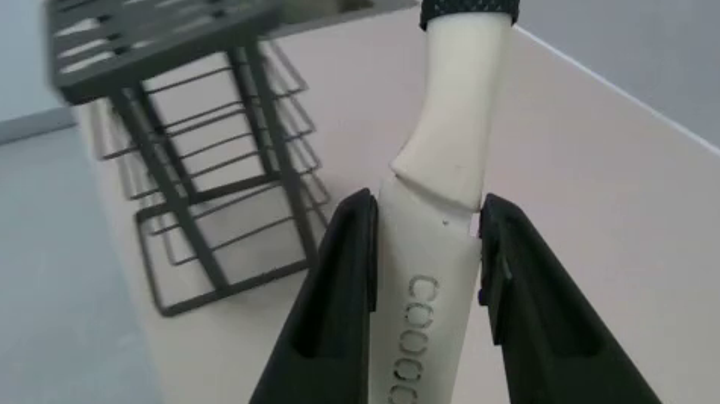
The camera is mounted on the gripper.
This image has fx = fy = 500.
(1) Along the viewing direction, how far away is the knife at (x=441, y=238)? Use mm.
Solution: 109 mm
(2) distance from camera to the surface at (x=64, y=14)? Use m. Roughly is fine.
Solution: 0.29 m
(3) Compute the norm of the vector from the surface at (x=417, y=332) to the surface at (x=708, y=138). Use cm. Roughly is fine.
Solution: 57 cm
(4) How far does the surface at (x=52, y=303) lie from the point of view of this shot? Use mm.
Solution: 1328 mm
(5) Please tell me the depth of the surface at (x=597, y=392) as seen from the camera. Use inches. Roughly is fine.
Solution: 3 in
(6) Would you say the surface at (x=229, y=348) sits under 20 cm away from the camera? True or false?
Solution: false
